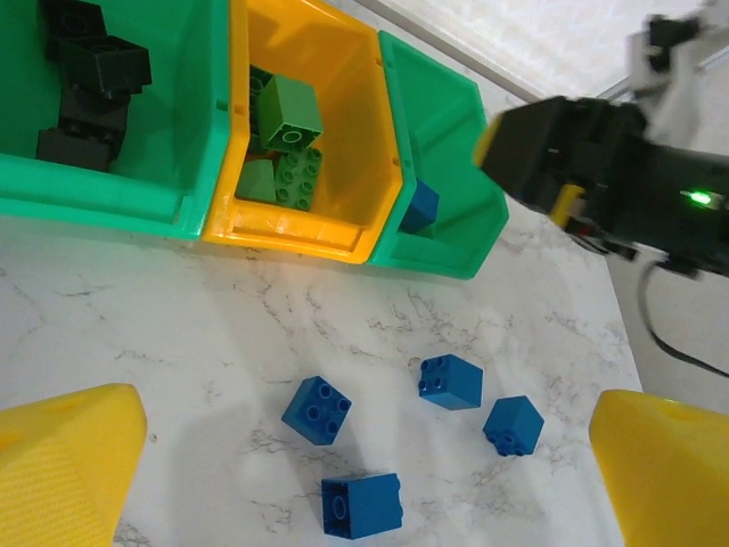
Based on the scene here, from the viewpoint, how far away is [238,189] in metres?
0.277

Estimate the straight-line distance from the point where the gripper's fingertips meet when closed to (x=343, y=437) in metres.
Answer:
0.228

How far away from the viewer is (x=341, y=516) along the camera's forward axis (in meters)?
0.271

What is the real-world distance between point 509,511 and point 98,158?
1.316ft

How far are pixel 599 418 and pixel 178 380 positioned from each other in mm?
228

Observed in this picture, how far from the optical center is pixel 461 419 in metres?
0.379

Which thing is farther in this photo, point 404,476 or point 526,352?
point 526,352

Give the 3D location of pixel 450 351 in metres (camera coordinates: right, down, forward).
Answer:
(0.078, 0.071, 0.398)

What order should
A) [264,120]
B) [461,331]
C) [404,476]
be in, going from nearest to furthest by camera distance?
[264,120], [404,476], [461,331]

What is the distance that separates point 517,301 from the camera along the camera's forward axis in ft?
1.596

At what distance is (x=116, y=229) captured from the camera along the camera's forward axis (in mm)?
261

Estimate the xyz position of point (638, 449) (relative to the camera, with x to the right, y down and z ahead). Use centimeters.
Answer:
(5.0, 3.2, 8.0)

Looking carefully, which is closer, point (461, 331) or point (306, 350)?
point (306, 350)

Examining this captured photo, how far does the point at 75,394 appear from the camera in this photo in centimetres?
8.6

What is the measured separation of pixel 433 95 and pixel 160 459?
1.182 ft

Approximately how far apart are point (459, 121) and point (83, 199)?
32.4 cm

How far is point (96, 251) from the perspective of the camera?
0.251 meters

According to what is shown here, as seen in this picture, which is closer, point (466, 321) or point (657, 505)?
point (657, 505)

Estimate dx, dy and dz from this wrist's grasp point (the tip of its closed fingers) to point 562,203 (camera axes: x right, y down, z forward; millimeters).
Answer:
(108, -67, 148)

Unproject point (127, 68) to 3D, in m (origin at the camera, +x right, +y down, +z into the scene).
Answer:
(-0.127, -0.109, 0.238)

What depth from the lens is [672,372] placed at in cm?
61.2

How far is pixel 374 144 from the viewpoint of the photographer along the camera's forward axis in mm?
321

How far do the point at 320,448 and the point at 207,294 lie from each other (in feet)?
0.409

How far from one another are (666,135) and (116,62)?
11.63 inches

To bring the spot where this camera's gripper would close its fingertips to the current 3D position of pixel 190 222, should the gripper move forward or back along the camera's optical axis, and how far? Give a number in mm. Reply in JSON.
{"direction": "forward", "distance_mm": 153}

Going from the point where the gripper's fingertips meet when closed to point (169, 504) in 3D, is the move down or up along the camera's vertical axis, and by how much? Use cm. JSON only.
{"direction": "down", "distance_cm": 9.3}

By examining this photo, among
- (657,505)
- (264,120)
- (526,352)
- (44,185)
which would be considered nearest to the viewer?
(657,505)
